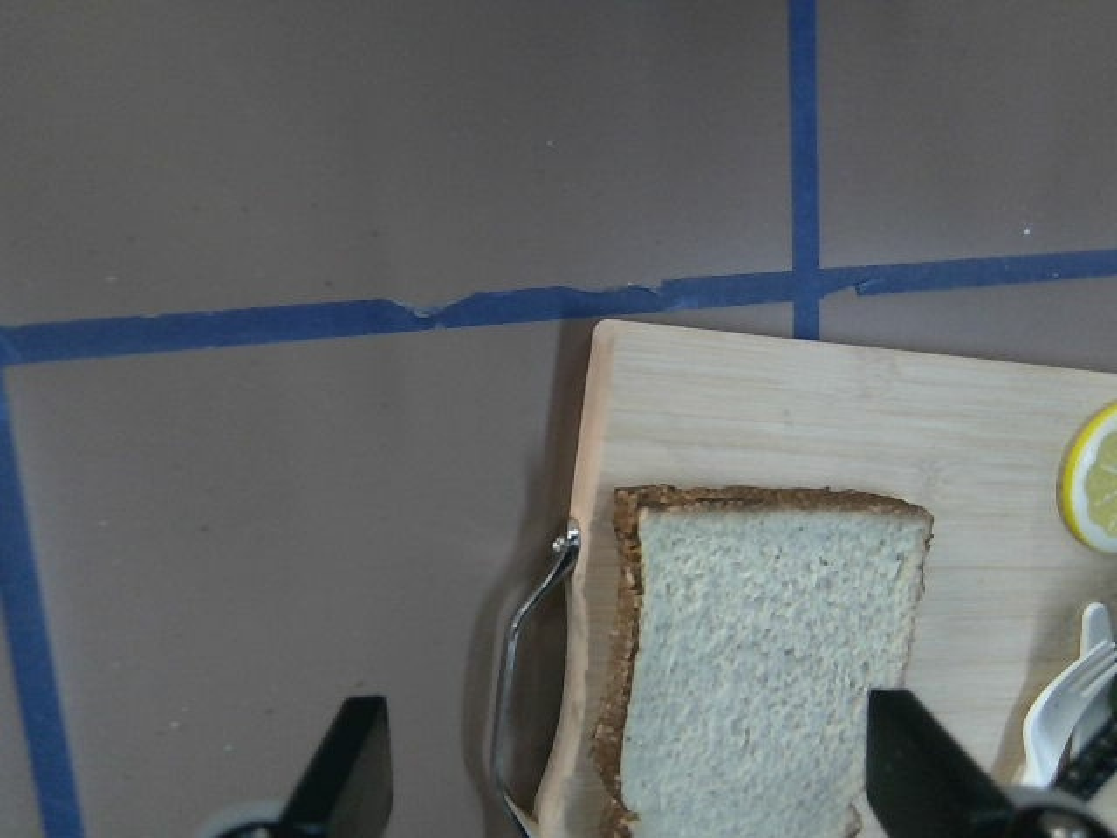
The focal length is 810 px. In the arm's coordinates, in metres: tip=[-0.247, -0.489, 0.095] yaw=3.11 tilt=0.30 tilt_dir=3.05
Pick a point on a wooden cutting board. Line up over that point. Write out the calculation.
Wooden cutting board: at (964, 437)
Where the gripper would land: (510, 568)
Gap right in the image: about 0.155 m
Gap up in the image: about 0.033 m
Image right, in the arm's axes = (cos(yaw), sin(yaw)) = (cos(3.11), sin(3.11)) = (-1.000, 0.032)
Image up, in the arm's axes = (-sin(yaw), cos(yaw)) = (-0.032, -1.000)
Move = gap right * image right + gap up * image up = 0.155 * (-1.000, 0.032) + 0.033 * (-0.032, -1.000) = (-0.156, -0.028) m
Goal = tip + move = (-0.247, -0.489) + (-0.156, -0.028) = (-0.403, -0.517) m
Distance to move = sqrt((-0.156)^2 + (-0.028)^2) = 0.158 m
Lined up already (within 0.02 m)? 0.158 >= 0.02, so no
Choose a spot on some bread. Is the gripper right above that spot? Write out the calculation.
Bread: at (765, 606)
Where the gripper would land: (510, 568)
Gap right in the image: about 0.072 m
Gap up in the image: about -0.013 m
Image right, in the arm's axes = (cos(yaw), sin(yaw)) = (cos(3.11), sin(3.11)) = (-1.000, 0.032)
Image up, in the arm's axes = (-sin(yaw), cos(yaw)) = (-0.032, -1.000)
Move = gap right * image right + gap up * image up = 0.072 * (-1.000, 0.032) + (-0.013) * (-0.032, -1.000) = (-0.072, 0.015) m
Goal = tip + move = (-0.247, -0.489) + (-0.072, 0.015) = (-0.319, -0.474) m
Distance to move = sqrt((-0.072)^2 + 0.015^2) = 0.074 m
Lined up (within 0.02 m)? 0.074 >= 0.02, so no
